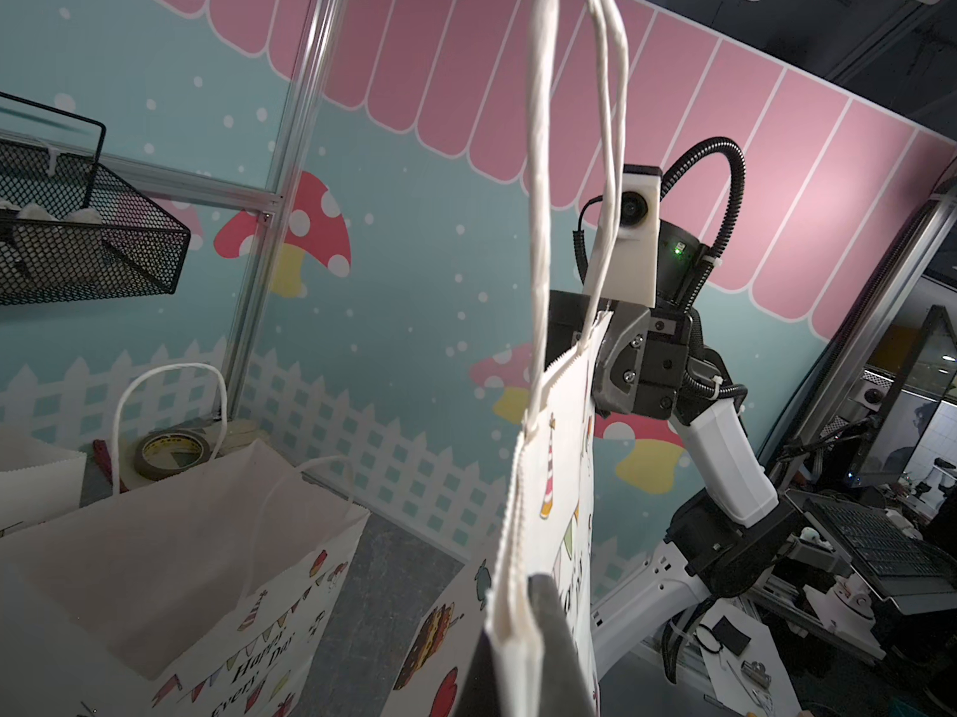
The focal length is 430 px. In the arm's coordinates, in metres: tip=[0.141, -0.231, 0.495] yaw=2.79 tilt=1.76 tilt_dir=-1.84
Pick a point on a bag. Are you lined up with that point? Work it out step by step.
Bag: at (82, 683)
Where the gripper would land if lowered straight down: (518, 604)
Offset right in the image ≈ -0.179 m
Offset up in the image ≈ 0.114 m (as if seen from straight overhead; perspective puts the point's pixel below the landing spot)
Image right, in the arm's axes = (cos(yaw), sin(yaw)) = (cos(2.79), sin(2.79)) = (-0.939, 0.344)
Image up, in the arm's axes = (-sin(yaw), cos(yaw)) = (-0.344, -0.939)
Move = offset right × image right + offset up × image up = -0.179 × (-0.939, 0.344) + 0.114 × (-0.344, -0.939) = (0.129, -0.169) m
New position = tip + move = (0.141, -0.231) + (0.129, -0.169) = (0.270, -0.400) m
Distance to move = √(0.129² + (-0.169)²) = 0.213 m
Lined up (within 0.02 m)? 0.213 ≥ 0.02, so no
